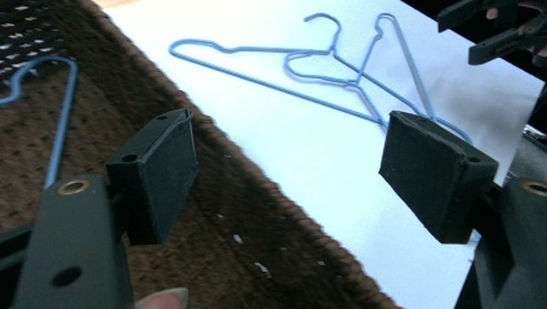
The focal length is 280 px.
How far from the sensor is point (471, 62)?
0.942ft

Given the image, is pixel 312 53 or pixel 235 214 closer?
pixel 235 214

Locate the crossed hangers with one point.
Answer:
(351, 83)

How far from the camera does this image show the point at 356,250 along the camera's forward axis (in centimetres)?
24.9

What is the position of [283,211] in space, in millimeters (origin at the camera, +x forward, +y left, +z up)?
(130, -4, -26)

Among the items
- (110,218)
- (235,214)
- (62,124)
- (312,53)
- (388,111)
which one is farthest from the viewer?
(312,53)

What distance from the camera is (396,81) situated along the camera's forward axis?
395 mm

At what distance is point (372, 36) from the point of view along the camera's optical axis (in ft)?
1.470

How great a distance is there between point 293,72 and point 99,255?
1.089 feet

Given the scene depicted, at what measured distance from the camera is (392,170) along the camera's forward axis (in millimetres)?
108

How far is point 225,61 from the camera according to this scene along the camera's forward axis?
348 millimetres

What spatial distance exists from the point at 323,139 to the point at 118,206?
0.853 ft

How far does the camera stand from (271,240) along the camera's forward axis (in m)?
0.162

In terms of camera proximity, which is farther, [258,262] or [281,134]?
[281,134]

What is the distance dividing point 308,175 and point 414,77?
0.250 metres

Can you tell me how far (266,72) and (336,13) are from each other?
207 mm

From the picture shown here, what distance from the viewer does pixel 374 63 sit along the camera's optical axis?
409mm

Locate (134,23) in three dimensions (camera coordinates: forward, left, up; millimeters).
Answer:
(351, 175, 166)
